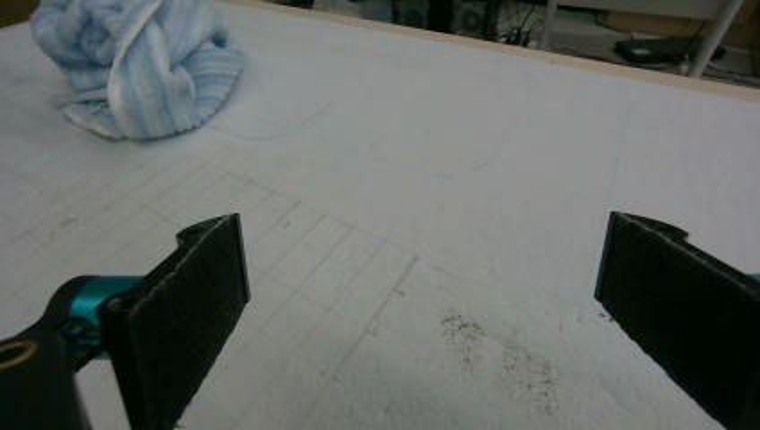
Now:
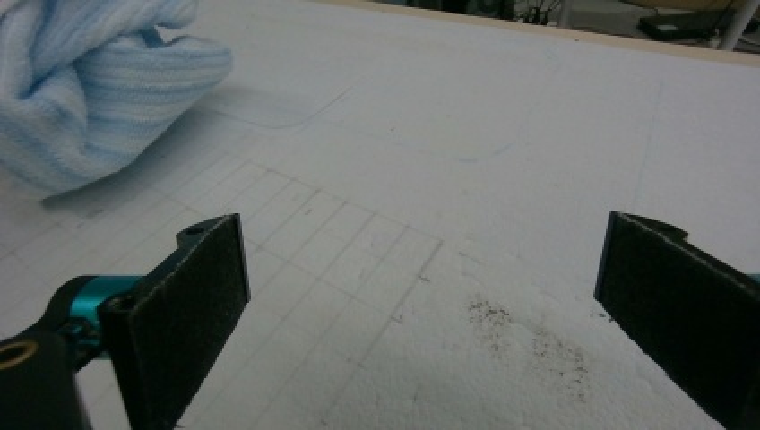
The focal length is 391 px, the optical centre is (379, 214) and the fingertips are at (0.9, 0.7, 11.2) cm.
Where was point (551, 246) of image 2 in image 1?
[523, 261]
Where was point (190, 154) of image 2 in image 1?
[169, 164]
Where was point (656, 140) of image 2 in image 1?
[624, 160]
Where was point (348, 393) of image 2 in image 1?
[321, 406]
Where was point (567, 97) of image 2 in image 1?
[542, 117]
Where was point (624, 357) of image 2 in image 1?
[590, 370]
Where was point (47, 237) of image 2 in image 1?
[16, 246]
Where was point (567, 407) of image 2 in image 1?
[534, 419]
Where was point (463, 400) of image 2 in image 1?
[434, 413]
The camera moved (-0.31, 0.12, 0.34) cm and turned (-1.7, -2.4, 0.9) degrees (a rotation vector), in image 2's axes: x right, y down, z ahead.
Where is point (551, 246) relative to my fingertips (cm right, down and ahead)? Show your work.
Same point in image 1: (523, 261)
Lens distortion: small
Without the rotation = (523, 261) rotated by (1.7, 2.4, -0.9) degrees = (542, 248)
Disparity in x = 542 - 551 = -9 px, too small to triangulate
Depth by eye: about 18.2 cm
Right of the camera = (x - centre x) * depth / focal length = (551 - 379) * 18.2 / 391 = 8.0 cm
Down from the camera = (y - centre y) * depth / focal length = (246 - 214) * 18.2 / 391 = 1.5 cm
Offset = (right, down, depth) - fingertips = (8.0, 1.5, 18.2) - (0.9, 0.7, 11.2) = (7.1, 0.8, 7.0) cm
Would the fingertips close on that exact spot? no
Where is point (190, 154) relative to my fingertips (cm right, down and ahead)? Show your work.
Same point in image 1: (169, 164)
Lens distortion: small
Without the rotation = (169, 164) rotated by (1.7, 2.4, -0.9) degrees = (188, 156)
Disparity in x = 188 - 190 = -2 px, too small to triangulate
Depth by eye: about 25.8 cm
Right of the camera = (x - centre x) * depth / focal length = (190 - 379) * 25.8 / 391 = -12.5 cm
Down from the camera = (y - centre y) * depth / focal length = (154 - 214) * 25.8 / 391 = -4.0 cm
Offset = (right, down, depth) - fingertips = (-12.5, -4.0, 25.8) - (0.9, 0.7, 11.2) = (-13.4, -4.7, 14.6) cm
Would the fingertips close on that exact spot? no
